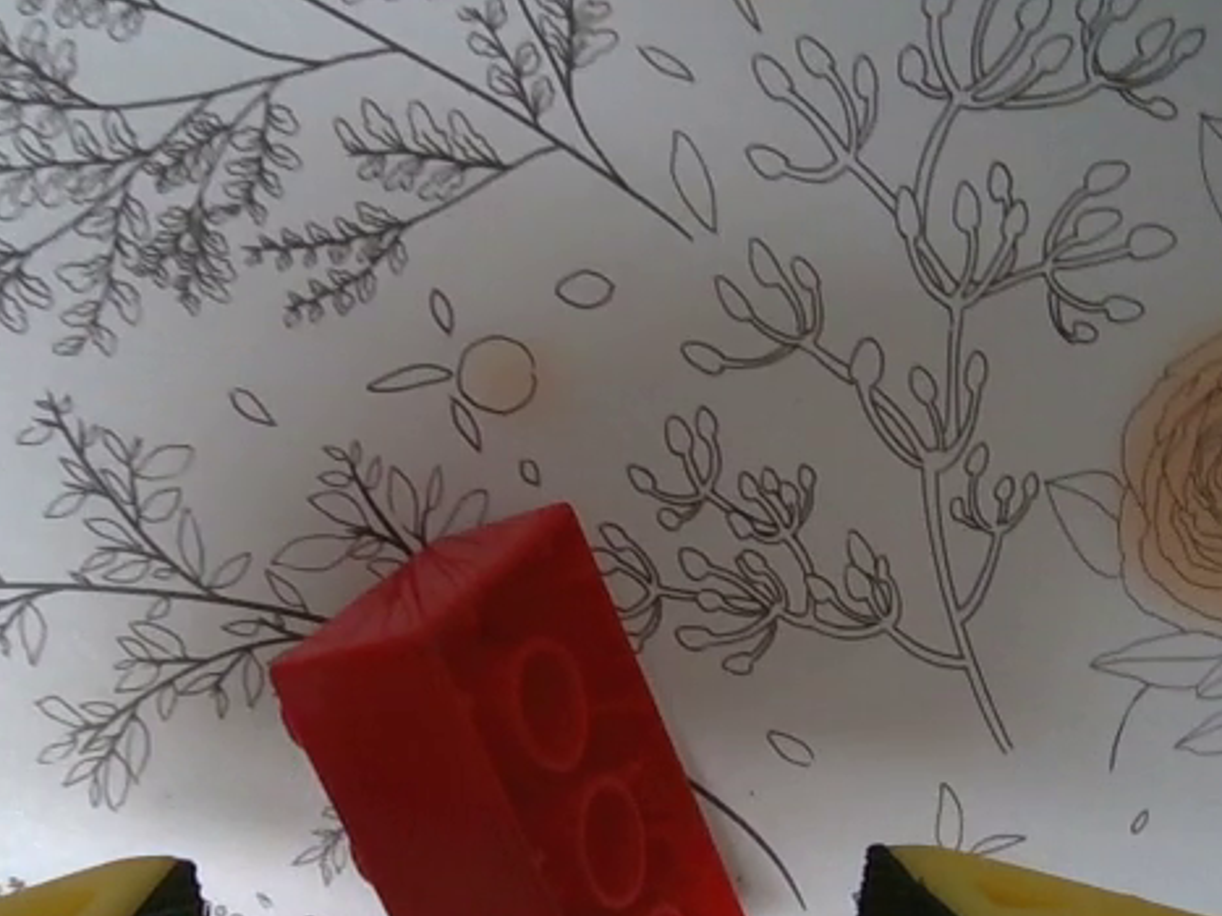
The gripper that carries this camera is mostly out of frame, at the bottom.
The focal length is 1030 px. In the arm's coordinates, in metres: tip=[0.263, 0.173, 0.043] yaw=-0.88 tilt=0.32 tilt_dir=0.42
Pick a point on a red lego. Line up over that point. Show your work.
Red lego: pixel (474, 721)
Spot straight below the gripper: (533, 898)
Gap right in the picture: about -0.005 m
Gap up in the picture: about 0.018 m
Picture right, in the arm's axes = (cos(yaw), sin(yaw)) = (cos(-0.88), sin(-0.88)) = (0.637, -0.771)
Picture up, in the arm's axes = (-sin(yaw), cos(yaw)) = (0.771, 0.637)
Move = gap right * picture right + gap up * picture up = -0.005 * (0.637, -0.771) + 0.018 * (0.771, 0.637) = (0.011, 0.015) m
Target = tip + move = (0.263, 0.173) + (0.011, 0.015) = (0.274, 0.188) m
Distance to move = sqrt(0.011^2 + 0.015^2) = 0.019 m
Lined up before the move (within 0.02 m)? 0.019 < 0.02, so yes
